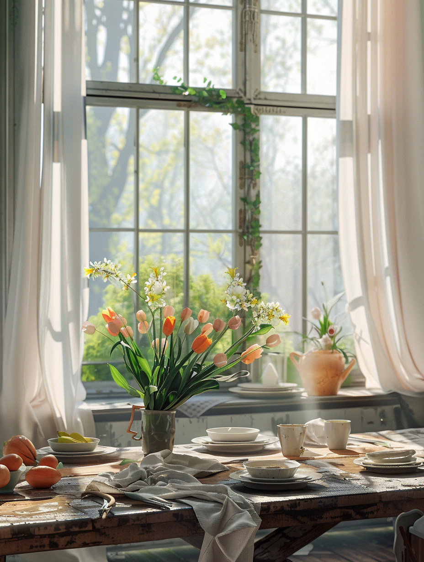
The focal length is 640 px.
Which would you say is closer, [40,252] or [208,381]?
[208,381]

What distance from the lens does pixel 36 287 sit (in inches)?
110

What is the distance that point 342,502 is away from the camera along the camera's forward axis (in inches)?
56.6

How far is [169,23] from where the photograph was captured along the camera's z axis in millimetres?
3307

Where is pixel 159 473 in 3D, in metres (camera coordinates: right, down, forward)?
(-0.13, 0.47, 1.56)

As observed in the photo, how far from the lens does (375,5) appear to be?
343cm

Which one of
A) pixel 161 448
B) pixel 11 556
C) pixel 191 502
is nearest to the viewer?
pixel 191 502

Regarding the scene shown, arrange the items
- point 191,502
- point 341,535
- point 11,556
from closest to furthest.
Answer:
1. point 191,502
2. point 11,556
3. point 341,535

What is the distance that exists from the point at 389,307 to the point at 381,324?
10 cm

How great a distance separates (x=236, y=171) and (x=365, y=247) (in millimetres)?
793

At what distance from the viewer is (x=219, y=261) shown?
337 cm

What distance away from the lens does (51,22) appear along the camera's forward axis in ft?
9.44

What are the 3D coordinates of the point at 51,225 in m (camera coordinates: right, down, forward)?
(-0.72, -0.25, 2.86)

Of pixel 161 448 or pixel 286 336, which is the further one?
pixel 286 336

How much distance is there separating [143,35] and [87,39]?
0.29 m

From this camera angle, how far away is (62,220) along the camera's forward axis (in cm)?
289

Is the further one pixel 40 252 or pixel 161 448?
pixel 40 252

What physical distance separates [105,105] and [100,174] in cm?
35

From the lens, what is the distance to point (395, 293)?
3342 millimetres

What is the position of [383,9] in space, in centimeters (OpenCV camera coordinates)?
(92, -146, 342)

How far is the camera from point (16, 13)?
2.86m

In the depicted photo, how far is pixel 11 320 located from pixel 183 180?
115 cm

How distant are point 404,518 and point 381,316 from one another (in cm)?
207
